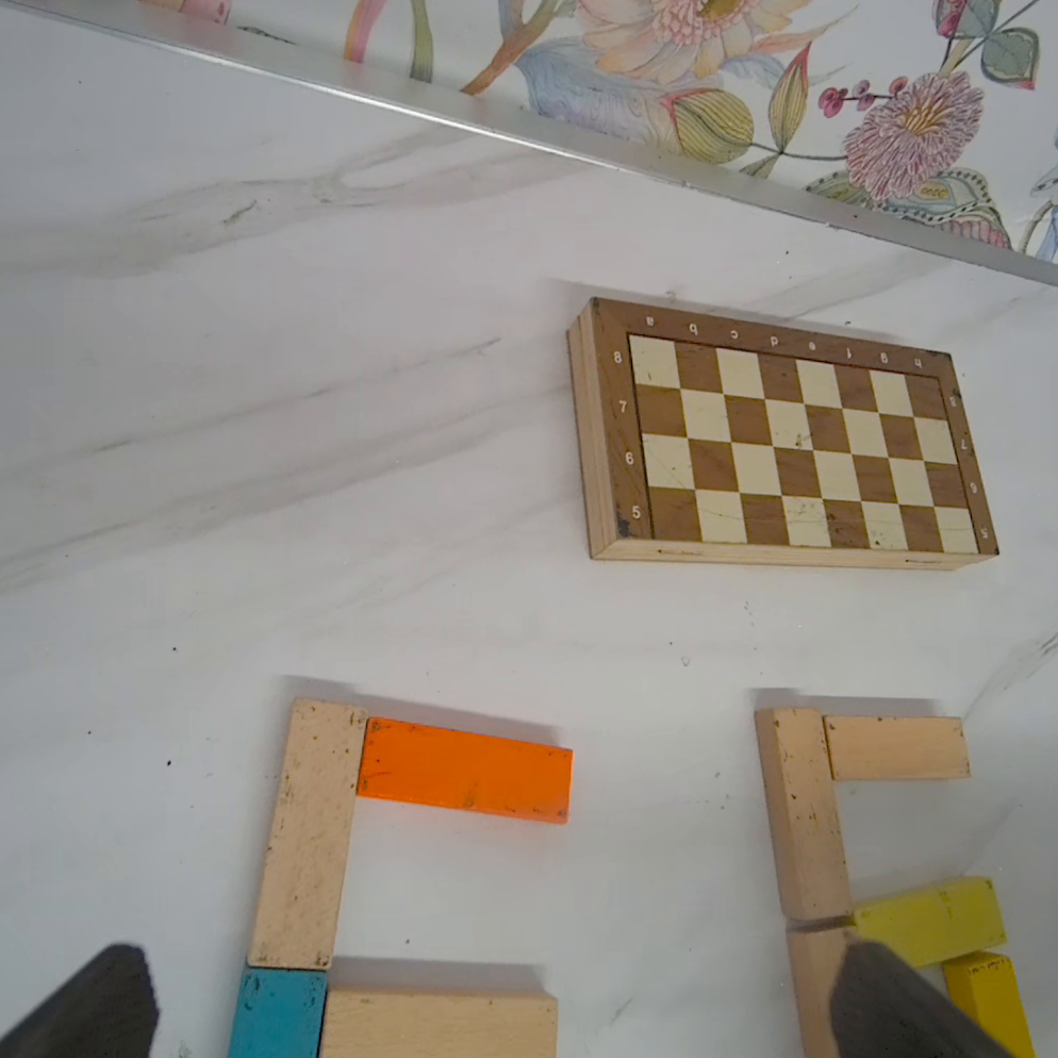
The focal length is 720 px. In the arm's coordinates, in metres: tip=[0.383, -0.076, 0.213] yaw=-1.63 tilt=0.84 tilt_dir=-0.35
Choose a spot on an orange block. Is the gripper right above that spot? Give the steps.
Orange block: at (425, 765)
Going straight down, the gripper lands at: (341, 893)
Gap right in the picture ~ 0.030 m
Gap up in the picture ~ 0.045 m
Picture right, in the arm's axes = (cos(yaw), sin(yaw)) = (cos(-1.63), sin(-1.63)) = (-0.059, -0.998)
Picture up, in the arm's axes = (-sin(yaw), cos(yaw)) = (0.998, -0.059)
Move = gap right * picture right + gap up * picture up = 0.030 * (-0.059, -0.998) + 0.045 * (0.998, -0.059) = (0.043, -0.033) m
Target = tip + move = (0.383, -0.076) + (0.043, -0.033) = (0.426, -0.109) m
Distance to move = sqrt(0.043**2 + (-0.033)**2) = 0.054 m
Lined up (within 0.02 m)? 0.054 >= 0.02, so no
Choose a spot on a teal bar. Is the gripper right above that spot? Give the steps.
Teal bar: at (276, 1036)
Going straight down, the gripper lands at: (341, 893)
Gap right in the picture ~ -0.020 m
Gap up in the picture ~ -0.042 m
Picture right, in the arm's axes = (cos(yaw), sin(yaw)) = (cos(-1.63), sin(-1.63)) = (-0.059, -0.998)
Picture up, in the arm's axes = (-sin(yaw), cos(yaw)) = (0.998, -0.059)
Move = gap right * picture right + gap up * picture up = -0.020 * (-0.059, -0.998) + (-0.042) * (0.998, -0.059) = (-0.041, 0.022) m
Target = tip + move = (0.383, -0.076) + (-0.041, 0.022) = (0.342, -0.054) m
Distance to move = sqrt((-0.041)**2 + 0.022**2) = 0.047 m
Lined up (within 0.02 m)? 0.047 >= 0.02, so no
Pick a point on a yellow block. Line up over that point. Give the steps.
Yellow block: at (943, 921)
Going straight down, the gripper lands at: (341, 893)
Gap right in the picture ~ 0.286 m
Gap up in the picture ~ -0.017 m
Picture right, in the arm's axes = (cos(yaw), sin(yaw)) = (cos(-1.63), sin(-1.63)) = (-0.059, -0.998)
Picture up, in the arm's axes = (-sin(yaw), cos(yaw)) = (0.998, -0.059)
Move = gap right * picture right + gap up * picture up = 0.286 * (-0.059, -0.998) + (-0.017) * (0.998, -0.059) = (-0.034, -0.284) m
Target = tip + move = (0.383, -0.076) + (-0.034, -0.284) = (0.349, -0.360) m
Distance to move = sqrt((-0.034)**2 + (-0.284)**2) = 0.286 m
Lined up already (within 0.02 m)? 0.286 >= 0.02, so no
